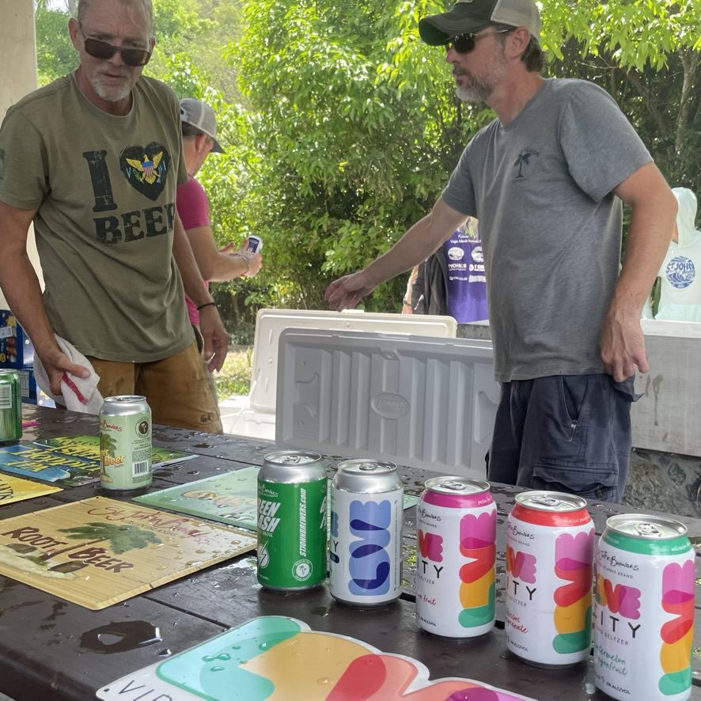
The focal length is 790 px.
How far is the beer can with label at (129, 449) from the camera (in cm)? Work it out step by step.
Endpoints: (126, 395), (125, 491)
Real span ≈ 16.4 cm
Span in the image = sqrt((126 - 125)^2 + (491 - 395)^2) = 96 px
Depth = focal length * real span / span in the image = 790 * 16.4 / 96 = 135.0 cm
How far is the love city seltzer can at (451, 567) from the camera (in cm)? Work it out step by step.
Endpoints: (457, 476), (455, 638)
Real span ≈ 16.8 cm
Span in the image = sqrt((457 - 455)^2 + (638 - 476)^2) = 162 px
Depth = focal length * real span / span in the image = 790 * 16.8 / 162 = 81.9 cm
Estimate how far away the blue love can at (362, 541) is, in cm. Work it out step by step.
Endpoints: (367, 460), (363, 606)
Real span ≈ 16.4 cm
Span in the image = sqrt((367 - 363)^2 + (606 - 460)^2) = 146 px
Depth = focal length * real span / span in the image = 790 * 16.4 / 146 = 88.7 cm
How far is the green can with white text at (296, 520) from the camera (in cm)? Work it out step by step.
Endpoints: (292, 450), (292, 591)
Real span ≈ 16.6 cm
Span in the image = 591 - 450 = 141 px
Depth = focal length * real span / span in the image = 790 * 16.6 / 141 = 93.0 cm
